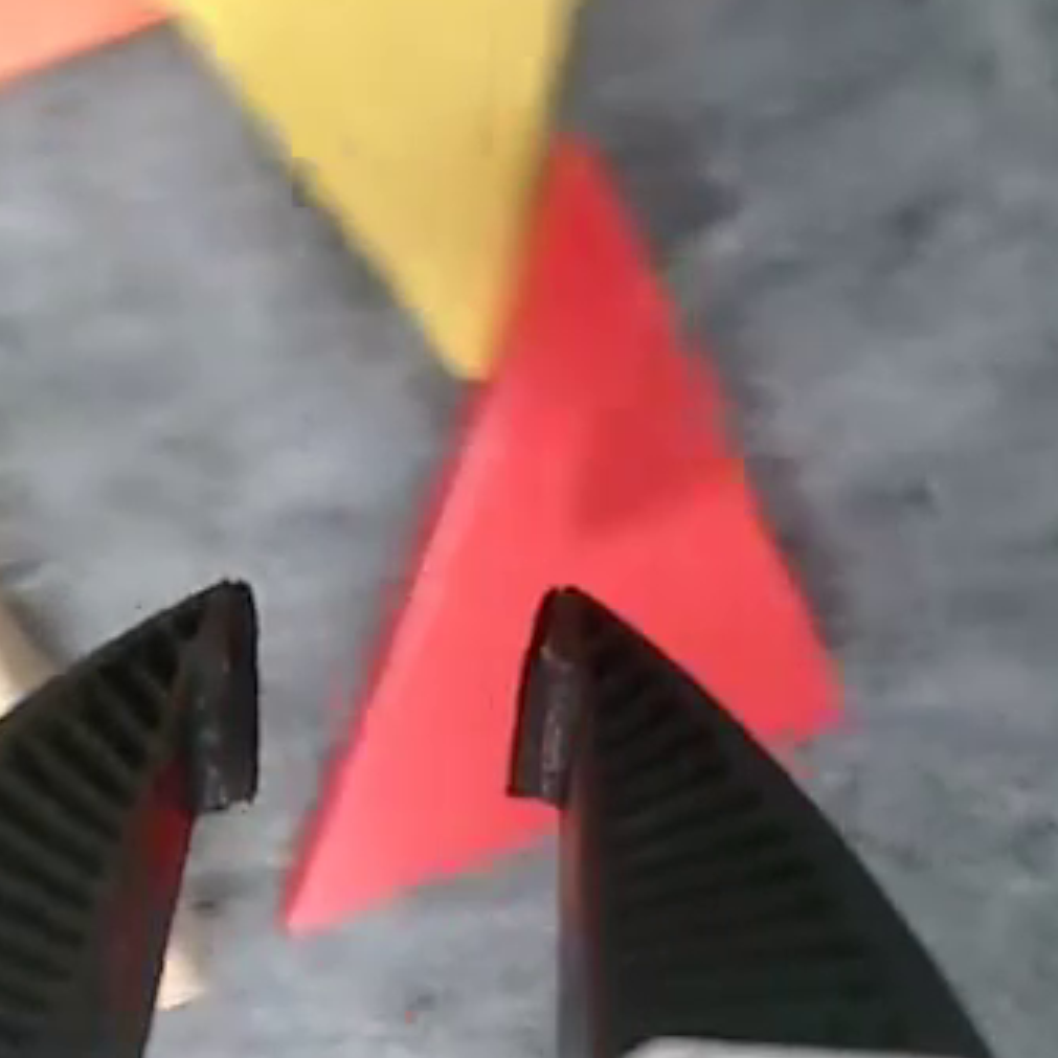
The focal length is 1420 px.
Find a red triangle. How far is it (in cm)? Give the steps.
Position in the image: (598, 478)
Edge pixels: (427, 533), (831, 680)
Apparent span = sqrt((831 - 427)^2 + (680 - 533)^2) = 430 px
True span ≈ 4.8 cm
Distance = focal length * true span / apparent span = 1420 * 4.8 / 430 = 15.9 cm
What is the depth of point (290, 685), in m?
0.168
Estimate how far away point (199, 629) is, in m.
0.118
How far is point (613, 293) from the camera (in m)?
0.145
